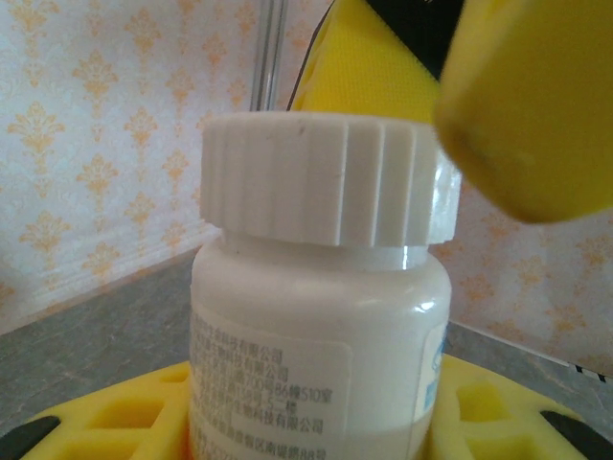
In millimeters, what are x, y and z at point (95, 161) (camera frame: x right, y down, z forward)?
(-268, -90, 486)

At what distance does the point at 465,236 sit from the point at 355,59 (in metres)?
0.625

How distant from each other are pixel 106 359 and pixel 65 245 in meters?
0.169

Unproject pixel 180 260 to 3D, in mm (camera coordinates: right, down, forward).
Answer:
(-211, 51, 654)

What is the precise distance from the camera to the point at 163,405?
6.8cm

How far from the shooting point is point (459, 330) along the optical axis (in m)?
0.594

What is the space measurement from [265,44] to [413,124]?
74.5cm

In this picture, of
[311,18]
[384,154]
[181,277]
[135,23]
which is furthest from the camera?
[311,18]

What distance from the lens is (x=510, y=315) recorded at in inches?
25.72

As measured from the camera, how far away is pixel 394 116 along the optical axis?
9.6 centimetres

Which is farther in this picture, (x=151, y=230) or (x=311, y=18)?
(x=311, y=18)

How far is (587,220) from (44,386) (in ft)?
2.425

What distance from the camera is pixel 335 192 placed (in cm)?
4.3

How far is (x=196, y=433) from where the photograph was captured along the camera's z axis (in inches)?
2.25

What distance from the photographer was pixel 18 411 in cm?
33.6

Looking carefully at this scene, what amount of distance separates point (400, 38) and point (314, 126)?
7.3 cm

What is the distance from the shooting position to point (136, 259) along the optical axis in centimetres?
59.8

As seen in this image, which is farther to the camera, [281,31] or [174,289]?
[281,31]

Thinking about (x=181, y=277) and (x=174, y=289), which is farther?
(x=181, y=277)

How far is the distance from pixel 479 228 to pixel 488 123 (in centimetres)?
67.7

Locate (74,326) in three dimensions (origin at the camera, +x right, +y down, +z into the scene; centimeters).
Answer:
(-27.6, 11.6, 45.2)

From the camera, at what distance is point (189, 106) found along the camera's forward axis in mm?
606

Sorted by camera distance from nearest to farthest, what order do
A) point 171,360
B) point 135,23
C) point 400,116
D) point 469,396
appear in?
point 469,396
point 400,116
point 171,360
point 135,23
